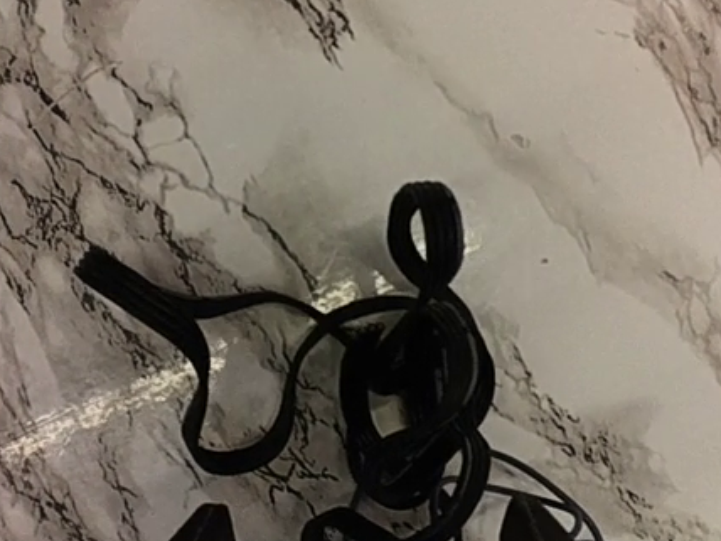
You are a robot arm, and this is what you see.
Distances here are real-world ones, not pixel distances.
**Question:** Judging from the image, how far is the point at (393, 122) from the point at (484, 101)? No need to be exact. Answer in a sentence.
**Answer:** As the crow flies, the point at (393, 122) to the point at (484, 101) is 0.03 m.

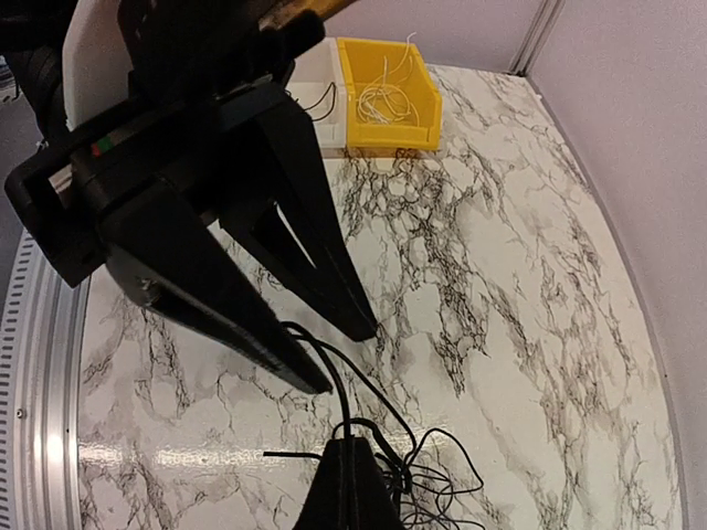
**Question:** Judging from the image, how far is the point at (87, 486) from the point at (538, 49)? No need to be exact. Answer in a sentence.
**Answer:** As the crow flies, the point at (87, 486) to the point at (538, 49) is 0.97 m.

